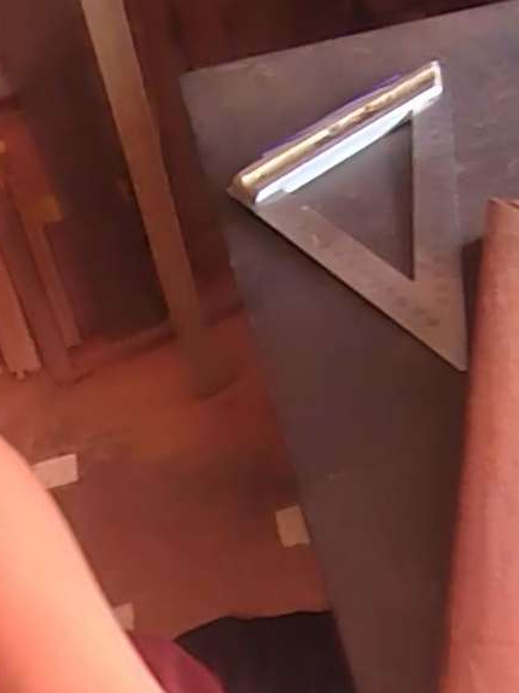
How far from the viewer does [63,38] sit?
1382 mm

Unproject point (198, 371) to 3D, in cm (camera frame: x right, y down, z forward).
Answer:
(-10.5, 4.2, 146.9)

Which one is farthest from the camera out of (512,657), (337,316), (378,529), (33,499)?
(337,316)

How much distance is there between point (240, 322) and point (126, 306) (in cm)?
43.6

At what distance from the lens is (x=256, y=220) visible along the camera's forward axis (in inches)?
18.20

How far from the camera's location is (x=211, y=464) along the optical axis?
4.533ft

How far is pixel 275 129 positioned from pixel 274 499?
83.7 centimetres

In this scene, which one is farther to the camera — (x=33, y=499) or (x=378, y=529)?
(x=33, y=499)

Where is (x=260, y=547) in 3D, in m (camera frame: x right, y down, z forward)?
(0.006, 0.307, 1.252)

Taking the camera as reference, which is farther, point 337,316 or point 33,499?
point 337,316

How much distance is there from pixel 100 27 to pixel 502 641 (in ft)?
3.334

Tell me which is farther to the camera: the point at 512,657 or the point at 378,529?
the point at 378,529

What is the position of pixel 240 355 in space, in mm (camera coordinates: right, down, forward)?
(-29, 14, 1426)

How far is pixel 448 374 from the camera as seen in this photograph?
373 mm

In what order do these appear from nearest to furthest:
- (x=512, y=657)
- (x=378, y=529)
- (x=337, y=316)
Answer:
(x=512, y=657), (x=378, y=529), (x=337, y=316)

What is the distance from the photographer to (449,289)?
0.404 metres

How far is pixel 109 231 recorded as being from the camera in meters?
1.673

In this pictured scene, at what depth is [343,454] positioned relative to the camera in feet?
1.173

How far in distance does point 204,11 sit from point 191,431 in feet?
2.450

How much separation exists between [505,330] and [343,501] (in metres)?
0.103

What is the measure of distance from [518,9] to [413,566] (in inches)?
18.24

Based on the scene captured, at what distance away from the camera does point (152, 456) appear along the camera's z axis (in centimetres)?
144.5

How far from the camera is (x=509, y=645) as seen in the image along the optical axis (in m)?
0.245
